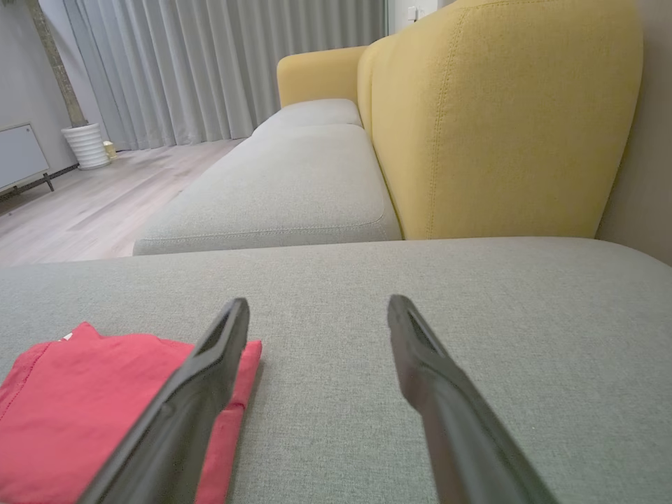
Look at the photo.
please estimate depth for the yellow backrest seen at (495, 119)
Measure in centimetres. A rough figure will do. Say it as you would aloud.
Fifty-two centimetres.

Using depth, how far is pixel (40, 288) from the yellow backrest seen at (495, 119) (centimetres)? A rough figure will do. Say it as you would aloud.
Sixty-nine centimetres.

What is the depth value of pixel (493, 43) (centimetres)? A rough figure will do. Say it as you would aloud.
Forty-nine centimetres.

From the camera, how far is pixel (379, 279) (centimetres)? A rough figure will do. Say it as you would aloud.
Forty centimetres.

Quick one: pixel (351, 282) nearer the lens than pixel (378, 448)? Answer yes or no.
No.

